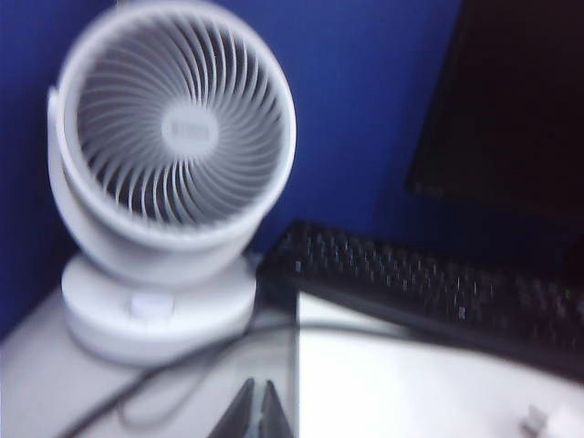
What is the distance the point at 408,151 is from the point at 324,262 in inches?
8.00

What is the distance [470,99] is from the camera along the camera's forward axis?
423 millimetres

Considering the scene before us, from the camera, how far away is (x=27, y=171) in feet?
1.281

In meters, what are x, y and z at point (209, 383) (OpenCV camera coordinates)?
(-0.086, 0.155, 0.394)

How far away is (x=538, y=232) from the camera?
2.036 ft

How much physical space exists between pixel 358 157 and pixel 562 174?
0.816 feet

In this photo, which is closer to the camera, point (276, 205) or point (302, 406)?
point (302, 406)

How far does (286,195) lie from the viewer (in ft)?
2.054

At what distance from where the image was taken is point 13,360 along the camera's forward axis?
37.5 cm

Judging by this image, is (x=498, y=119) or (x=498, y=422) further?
(x=498, y=119)

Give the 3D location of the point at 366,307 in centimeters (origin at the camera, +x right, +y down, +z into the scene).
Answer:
(7.4, 9.8, 46.0)

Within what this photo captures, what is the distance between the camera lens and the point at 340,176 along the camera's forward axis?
1.988 ft

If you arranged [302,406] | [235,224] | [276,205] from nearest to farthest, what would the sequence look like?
1. [302,406]
2. [235,224]
3. [276,205]

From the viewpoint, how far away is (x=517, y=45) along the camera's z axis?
39.7cm

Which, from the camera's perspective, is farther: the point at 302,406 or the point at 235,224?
the point at 235,224

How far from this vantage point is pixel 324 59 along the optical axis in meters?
0.542

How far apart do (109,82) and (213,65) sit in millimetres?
86

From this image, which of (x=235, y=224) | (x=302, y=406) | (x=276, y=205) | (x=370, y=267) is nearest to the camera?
(x=302, y=406)

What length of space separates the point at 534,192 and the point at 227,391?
0.388 metres

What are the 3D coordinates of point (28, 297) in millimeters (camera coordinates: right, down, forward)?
(-277, 80, 425)

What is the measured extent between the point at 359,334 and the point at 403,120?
29.6 cm

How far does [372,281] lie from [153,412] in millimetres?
267

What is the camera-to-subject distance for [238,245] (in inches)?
17.90
